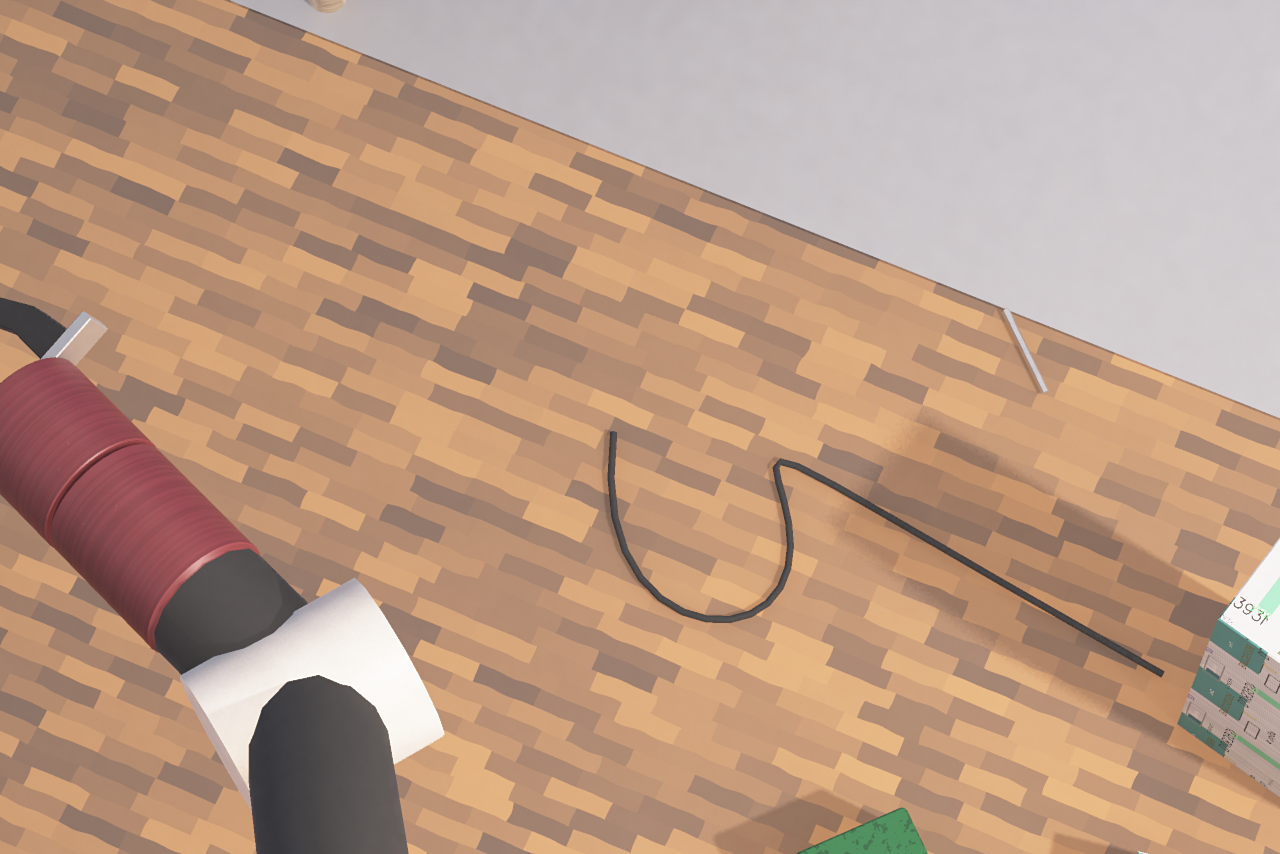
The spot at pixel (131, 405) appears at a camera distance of 2.2 m.
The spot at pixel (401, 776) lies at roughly 2.1 m from the camera.
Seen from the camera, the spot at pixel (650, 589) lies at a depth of 2.2 m.
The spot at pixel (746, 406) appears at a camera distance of 2.2 m.
